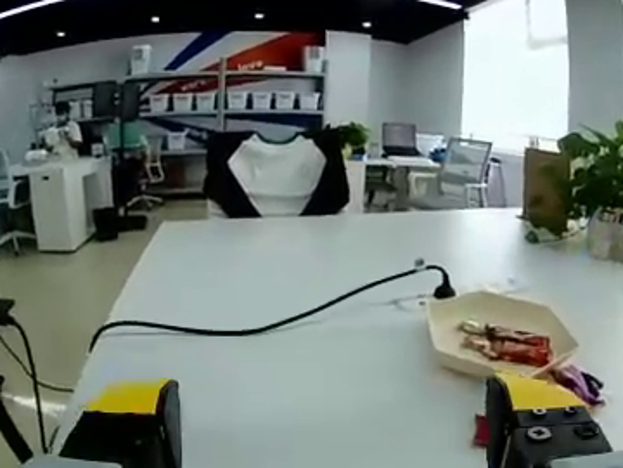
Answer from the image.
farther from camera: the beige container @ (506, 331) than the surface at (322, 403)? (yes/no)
Yes.

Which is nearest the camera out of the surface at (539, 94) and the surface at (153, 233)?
The surface at (539, 94).

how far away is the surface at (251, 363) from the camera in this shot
16.0 in.

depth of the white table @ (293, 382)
14.8 in.

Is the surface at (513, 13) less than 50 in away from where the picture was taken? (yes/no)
No.

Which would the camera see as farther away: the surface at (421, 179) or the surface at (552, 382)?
The surface at (421, 179).

